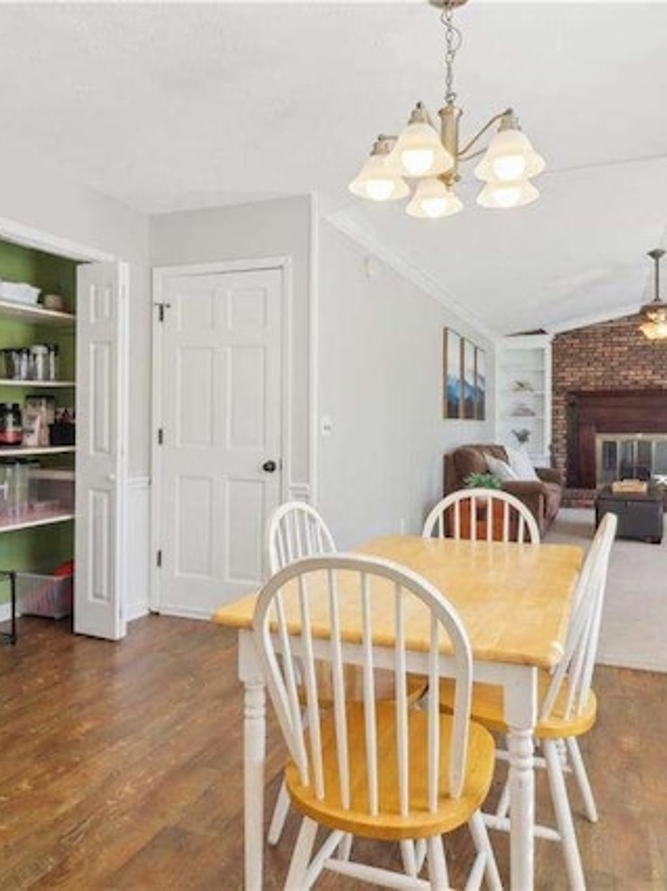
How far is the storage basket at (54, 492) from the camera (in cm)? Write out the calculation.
Endpoints: (28, 490), (75, 490)
Physical size ≈ 28.0 cm
Size in pixels = 75 - 28 = 47 px
Focal length ≈ 680 px
Distance = focal length × physical size / size in pixels = 680 × 28.0 / 47 = 405.1 cm
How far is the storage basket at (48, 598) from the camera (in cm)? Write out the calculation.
Endpoints: (17, 595), (72, 595)
Physical size ≈ 31.6 cm
Size in pixels = 72 - 17 = 55 px
Distance = focal length × physical size / size in pixels = 680 × 31.6 / 55 = 390.7 cm
